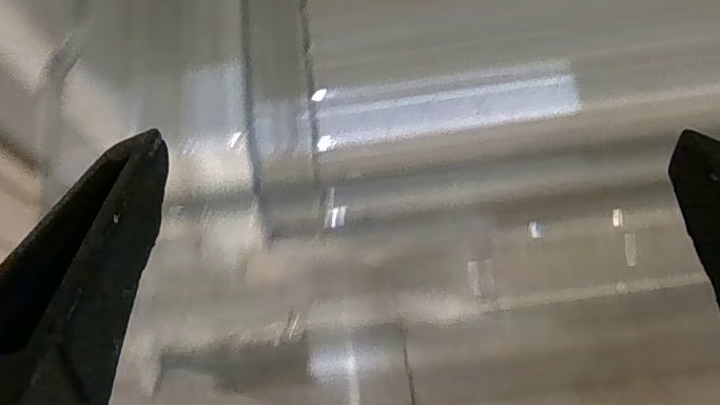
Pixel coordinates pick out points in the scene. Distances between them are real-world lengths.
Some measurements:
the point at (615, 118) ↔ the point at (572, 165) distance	0.029 m
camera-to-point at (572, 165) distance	0.317 m
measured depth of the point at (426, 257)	0.324 m
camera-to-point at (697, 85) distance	0.293 m
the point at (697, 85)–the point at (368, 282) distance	0.170 m
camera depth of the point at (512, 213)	0.327 m
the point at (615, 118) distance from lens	0.301 m
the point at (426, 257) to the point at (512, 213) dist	0.047 m
